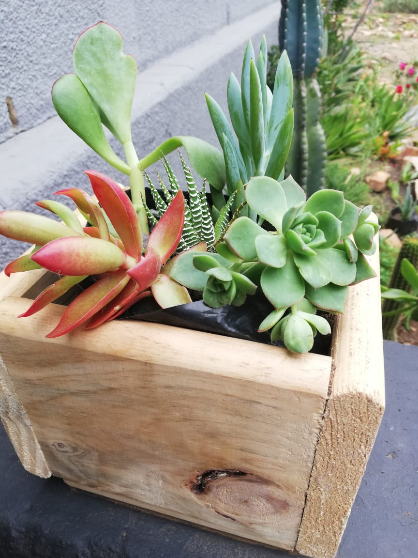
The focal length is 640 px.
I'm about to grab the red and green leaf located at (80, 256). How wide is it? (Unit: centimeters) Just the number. 1.8
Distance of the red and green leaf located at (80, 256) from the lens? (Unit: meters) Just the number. 0.309
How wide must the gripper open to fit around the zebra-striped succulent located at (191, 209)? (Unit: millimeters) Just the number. 56
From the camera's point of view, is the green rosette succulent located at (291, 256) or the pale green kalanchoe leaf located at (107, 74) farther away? pale green kalanchoe leaf
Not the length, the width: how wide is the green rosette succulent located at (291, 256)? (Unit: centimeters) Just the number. 10.4
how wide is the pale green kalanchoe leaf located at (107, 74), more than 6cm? no
